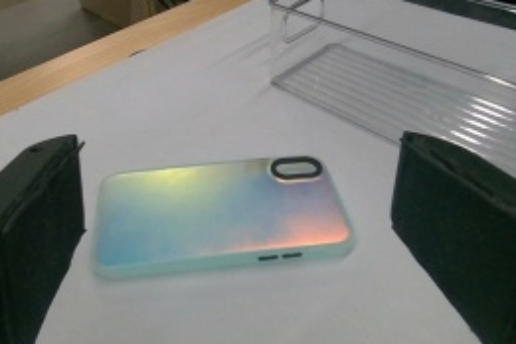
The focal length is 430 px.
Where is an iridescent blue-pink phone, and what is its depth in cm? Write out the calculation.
Position in the image: (232, 212)
Opposite edges: (96, 227), (340, 203)
Span in pixels = sqrt((340 - 96)**2 + (227 - 203)**2) = 245 px
Actual span ~ 14.7 cm
Depth = focal length * actual span / span in pixels = 430 * 14.7 / 245 = 25.8 cm
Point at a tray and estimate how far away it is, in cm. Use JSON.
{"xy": [475, 50], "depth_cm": 38.3}
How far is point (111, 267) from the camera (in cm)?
23.6
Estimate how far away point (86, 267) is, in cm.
24.3
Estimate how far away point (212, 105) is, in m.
0.352
